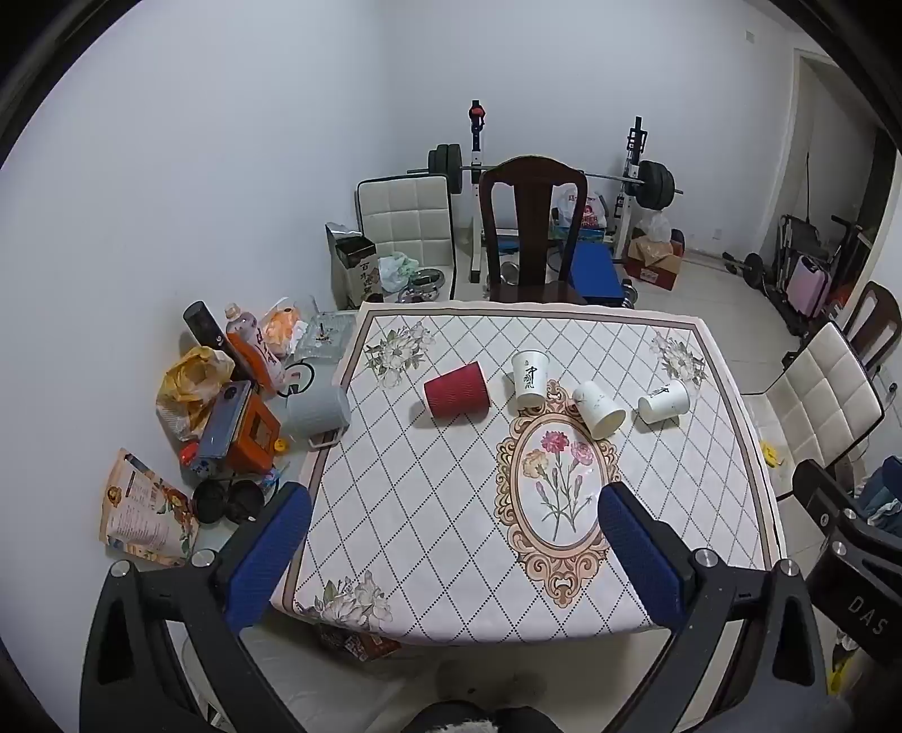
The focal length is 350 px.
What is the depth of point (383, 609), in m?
0.419
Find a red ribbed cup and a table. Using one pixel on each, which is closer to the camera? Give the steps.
Red ribbed cup: pixel (457, 389), depth ≈ 58.0 cm
Table: pixel (705, 508), depth ≈ 46.2 cm
Comparison: 46.2 < 58.0
Closer: table
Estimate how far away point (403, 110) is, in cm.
169.8
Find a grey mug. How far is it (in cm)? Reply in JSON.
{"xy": [316, 412], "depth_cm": 56.8}
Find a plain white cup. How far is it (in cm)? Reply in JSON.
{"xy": [599, 409], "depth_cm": 54.1}
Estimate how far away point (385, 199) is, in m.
1.305
